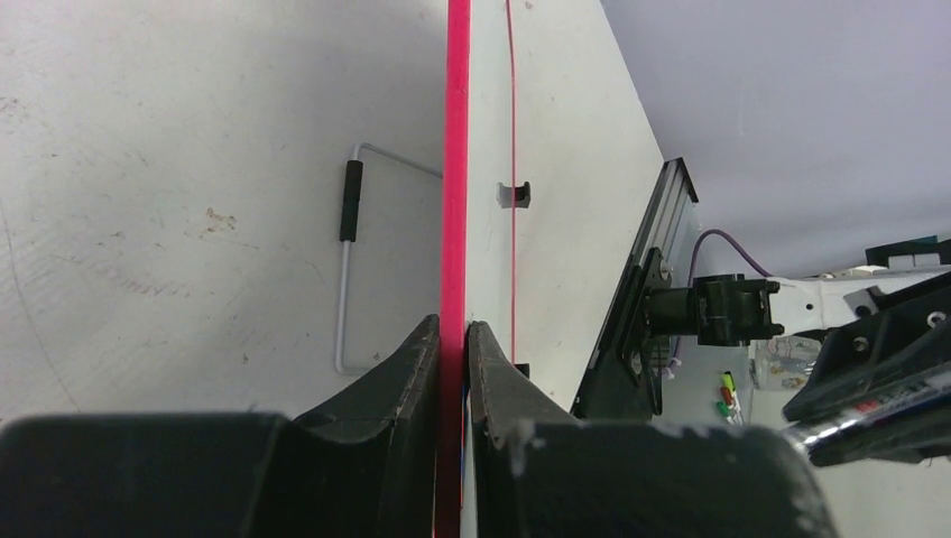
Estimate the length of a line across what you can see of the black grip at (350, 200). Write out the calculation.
True span ≈ 5.3 cm
Opposite edges: (347, 239), (355, 160)
Span in the image = √((355 - 347)² + (239 - 160)²) = 79 px
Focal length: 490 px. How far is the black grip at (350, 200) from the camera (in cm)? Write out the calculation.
Depth = focal length × true span / span in the image = 490 × 5.3 / 79 = 32.9 cm
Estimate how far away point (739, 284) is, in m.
0.537
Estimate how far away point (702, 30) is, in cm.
65.1
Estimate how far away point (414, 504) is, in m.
0.093
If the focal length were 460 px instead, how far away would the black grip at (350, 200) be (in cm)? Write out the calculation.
Depth = focal length × true span / span in the image = 460 × 5.3 / 79 = 30.9 cm
